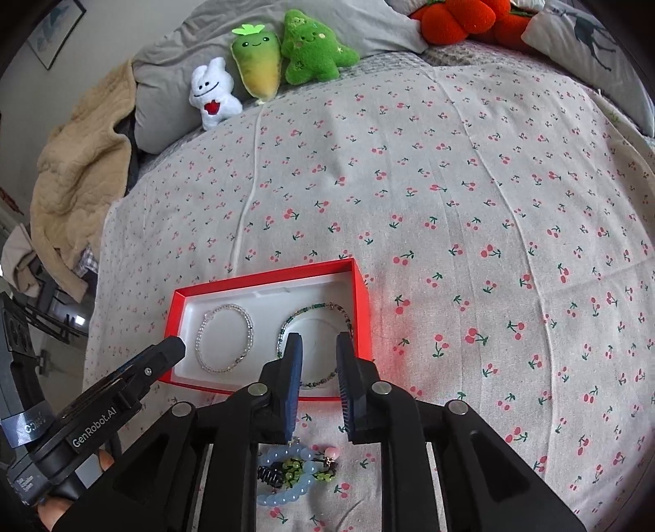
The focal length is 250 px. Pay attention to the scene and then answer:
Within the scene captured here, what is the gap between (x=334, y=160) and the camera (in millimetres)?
286

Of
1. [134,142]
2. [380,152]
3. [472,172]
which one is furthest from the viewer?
[134,142]

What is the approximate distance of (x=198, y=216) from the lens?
1.181ft

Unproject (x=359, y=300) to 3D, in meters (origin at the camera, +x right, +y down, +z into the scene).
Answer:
(0.025, 0.016, 0.163)

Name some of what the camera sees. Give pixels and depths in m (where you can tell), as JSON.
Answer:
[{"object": "beige blanket", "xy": [78, 180]}, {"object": "clear bead bracelet", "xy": [203, 327]}, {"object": "pink bead", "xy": [332, 452], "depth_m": 0.157}, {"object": "green bead bracelet", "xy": [315, 306]}, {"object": "blue bead bracelet", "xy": [283, 495]}]

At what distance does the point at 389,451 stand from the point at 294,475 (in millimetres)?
158

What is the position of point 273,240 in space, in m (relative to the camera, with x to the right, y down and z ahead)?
(-0.052, -0.040, 0.272)

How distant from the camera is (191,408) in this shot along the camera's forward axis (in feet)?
0.210

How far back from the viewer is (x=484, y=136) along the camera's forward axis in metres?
0.228

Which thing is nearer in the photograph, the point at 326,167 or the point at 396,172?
the point at 396,172

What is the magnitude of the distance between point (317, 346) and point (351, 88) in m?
0.373

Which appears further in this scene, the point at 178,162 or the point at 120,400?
the point at 178,162

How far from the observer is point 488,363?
14.5 centimetres

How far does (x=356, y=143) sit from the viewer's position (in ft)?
0.928

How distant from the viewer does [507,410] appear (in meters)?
0.123

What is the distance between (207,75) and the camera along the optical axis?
417 millimetres

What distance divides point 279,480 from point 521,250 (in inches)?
11.04

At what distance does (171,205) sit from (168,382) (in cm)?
35.2
